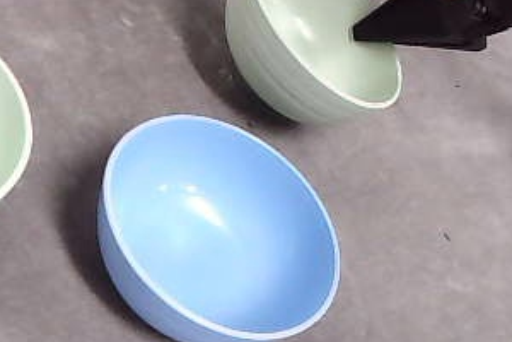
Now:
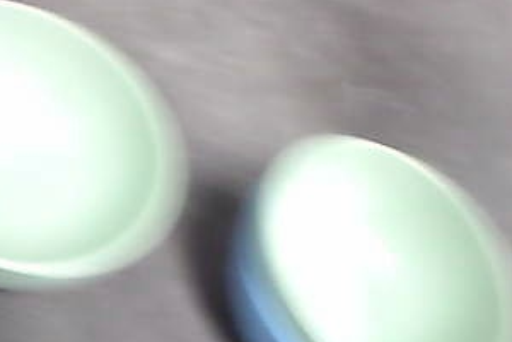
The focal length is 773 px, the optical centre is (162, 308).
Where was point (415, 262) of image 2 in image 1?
[279, 219]
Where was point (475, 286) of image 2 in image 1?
[330, 234]
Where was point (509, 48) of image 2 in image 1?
hidden
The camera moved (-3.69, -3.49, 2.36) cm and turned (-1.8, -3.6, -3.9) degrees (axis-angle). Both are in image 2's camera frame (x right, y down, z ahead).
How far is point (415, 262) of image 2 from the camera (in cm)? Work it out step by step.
In image 1: (279, 219)
Lens distortion: small
With the camera's turn undone = (279, 219) rotated by (1.8, 3.6, 3.9) degrees = (337, 203)
Disparity in x = 337 − 415 = -78 px
Pixels from centre = 337 − 162 = 175 px
Depth = (focal length × move right − pixels from centre × move ahead) ÷ disparity = (773 × (-3.69) − 175 × 2.36) ÷ (-78) = (-2852.37 − 413) ÷ (-78) = -3265.37 ÷ (-78) = 41.9 cm
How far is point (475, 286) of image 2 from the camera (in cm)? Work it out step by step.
In image 1: (330, 234)
Lens distortion: small
With the camera's turn undone = (330, 234) rotated by (1.8, 3.6, 3.9) degrees = (388, 222)
Disparity in x = 388 − 475 = -87 px
Pixels from centre = 388 − 162 = 226 px
Depth = (focal length × move right − pixels from centre × move ahead) ÷ disparity = (773 × (-3.69) − 226 × 2.36) ÷ (-87) = (-2852.37 − 533.36) ÷ (-87) = -3385.73 ÷ (-87) = 38.9 cm
